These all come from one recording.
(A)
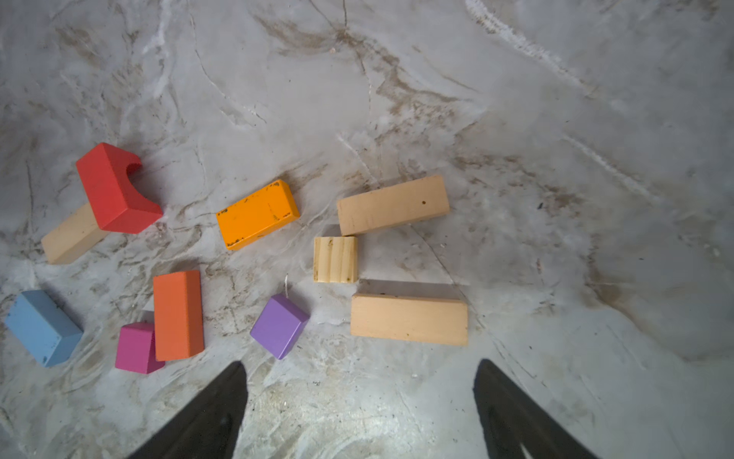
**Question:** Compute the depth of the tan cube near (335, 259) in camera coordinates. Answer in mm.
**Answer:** ~179 millimetres

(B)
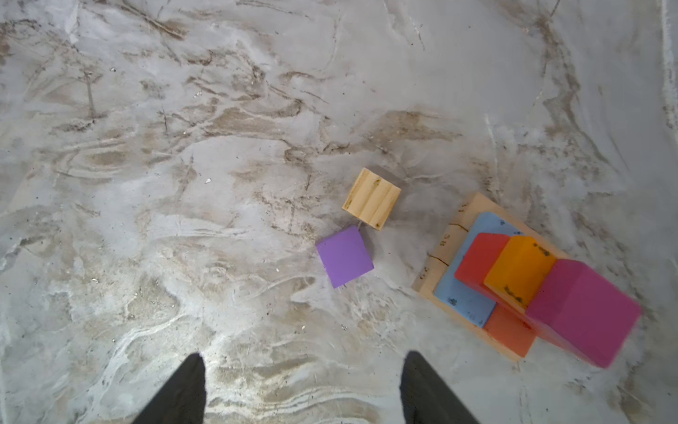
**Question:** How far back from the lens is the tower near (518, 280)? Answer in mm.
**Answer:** ~160 millimetres

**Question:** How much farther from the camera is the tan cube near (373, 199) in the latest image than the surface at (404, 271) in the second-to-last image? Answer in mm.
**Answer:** 29 millimetres

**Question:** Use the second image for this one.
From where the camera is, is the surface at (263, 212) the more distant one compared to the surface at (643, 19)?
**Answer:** no

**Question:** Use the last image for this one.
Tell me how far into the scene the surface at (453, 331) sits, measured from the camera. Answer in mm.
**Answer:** ~234 millimetres

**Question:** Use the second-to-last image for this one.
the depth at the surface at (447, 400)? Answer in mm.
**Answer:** ~172 millimetres

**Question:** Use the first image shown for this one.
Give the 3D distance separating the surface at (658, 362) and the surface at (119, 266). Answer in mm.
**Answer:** ~399 millimetres

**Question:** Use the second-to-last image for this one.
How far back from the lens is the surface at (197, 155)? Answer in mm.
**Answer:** ~223 millimetres

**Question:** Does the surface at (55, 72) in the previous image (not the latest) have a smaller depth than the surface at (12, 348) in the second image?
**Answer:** no

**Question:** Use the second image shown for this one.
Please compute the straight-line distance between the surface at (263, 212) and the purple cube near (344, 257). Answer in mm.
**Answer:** ~63 millimetres

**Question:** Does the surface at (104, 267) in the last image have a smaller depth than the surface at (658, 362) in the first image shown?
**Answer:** no

